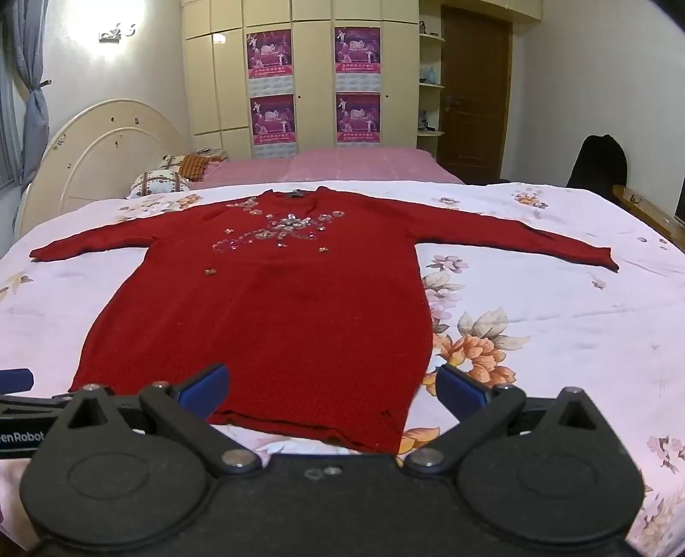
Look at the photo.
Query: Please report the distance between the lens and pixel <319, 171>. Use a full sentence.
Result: The camera sees pixel <319, 171> at a depth of 161.5 centimeters.
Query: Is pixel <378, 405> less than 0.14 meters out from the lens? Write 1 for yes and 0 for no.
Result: 0
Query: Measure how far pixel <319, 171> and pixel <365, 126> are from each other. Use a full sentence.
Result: The distance separating pixel <319, 171> and pixel <365, 126> is roughly 125.7 centimeters.
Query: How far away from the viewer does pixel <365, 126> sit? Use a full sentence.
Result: The distance from the camera to pixel <365, 126> is 251.3 centimeters.
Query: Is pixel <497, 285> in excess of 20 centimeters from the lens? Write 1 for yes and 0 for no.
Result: 1
